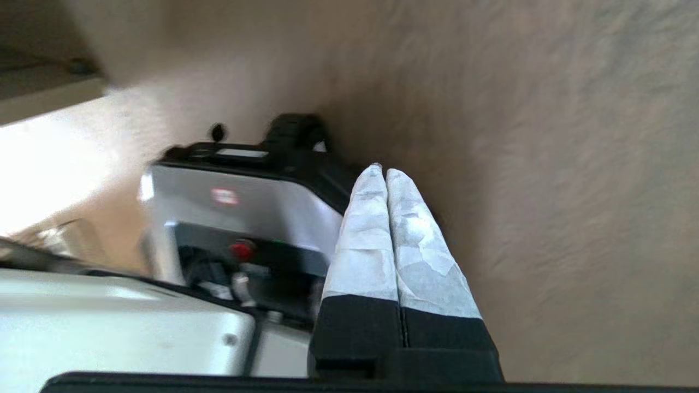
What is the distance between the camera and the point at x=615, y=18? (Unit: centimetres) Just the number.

41.0

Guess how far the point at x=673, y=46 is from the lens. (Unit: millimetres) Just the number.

404

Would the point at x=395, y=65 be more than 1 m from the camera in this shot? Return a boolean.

False

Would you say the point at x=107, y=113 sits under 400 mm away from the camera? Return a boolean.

False

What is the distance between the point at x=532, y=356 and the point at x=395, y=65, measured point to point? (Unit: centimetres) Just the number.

64.0

